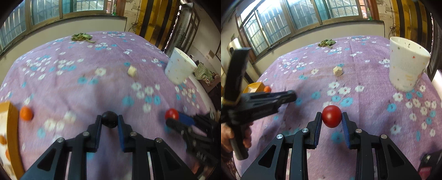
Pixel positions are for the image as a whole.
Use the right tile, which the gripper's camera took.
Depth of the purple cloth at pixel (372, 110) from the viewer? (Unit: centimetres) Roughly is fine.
14

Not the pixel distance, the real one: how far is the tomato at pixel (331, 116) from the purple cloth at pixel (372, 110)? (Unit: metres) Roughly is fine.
0.08

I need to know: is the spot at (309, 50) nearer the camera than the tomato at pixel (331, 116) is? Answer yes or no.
No

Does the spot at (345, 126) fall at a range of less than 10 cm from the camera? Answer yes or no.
Yes

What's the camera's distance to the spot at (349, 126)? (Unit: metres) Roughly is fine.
0.08

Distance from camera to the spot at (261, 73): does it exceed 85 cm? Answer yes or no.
Yes

